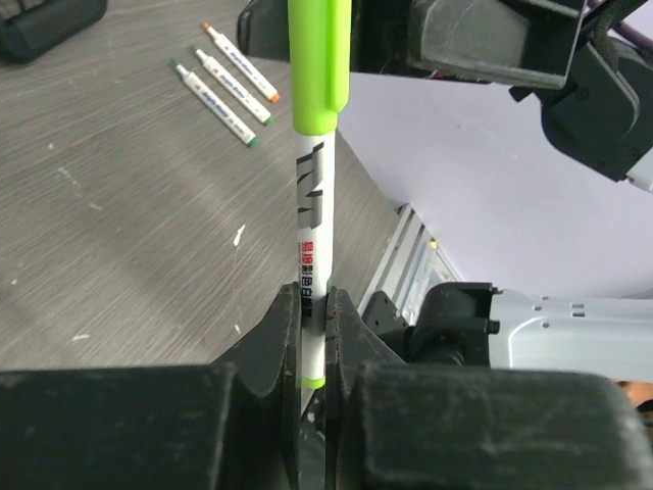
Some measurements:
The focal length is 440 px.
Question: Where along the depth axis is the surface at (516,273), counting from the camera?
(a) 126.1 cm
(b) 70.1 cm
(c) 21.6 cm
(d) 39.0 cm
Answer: b

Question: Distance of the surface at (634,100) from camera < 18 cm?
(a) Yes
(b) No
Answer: b

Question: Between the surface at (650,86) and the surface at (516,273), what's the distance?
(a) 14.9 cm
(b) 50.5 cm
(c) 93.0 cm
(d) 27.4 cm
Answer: b

